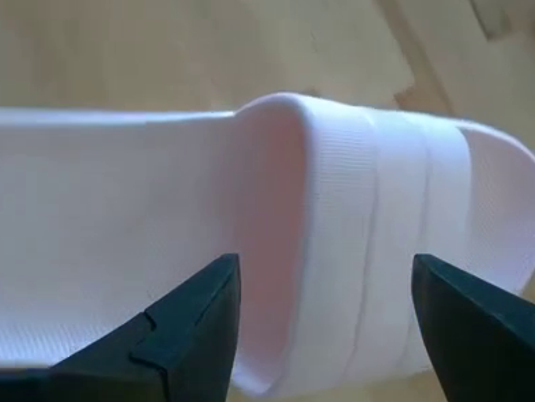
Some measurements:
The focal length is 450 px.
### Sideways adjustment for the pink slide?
left by 9.3cm

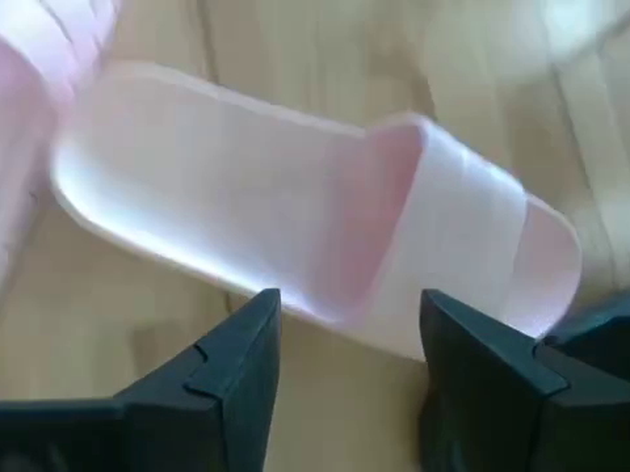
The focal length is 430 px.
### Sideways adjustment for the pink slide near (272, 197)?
left by 3.6cm

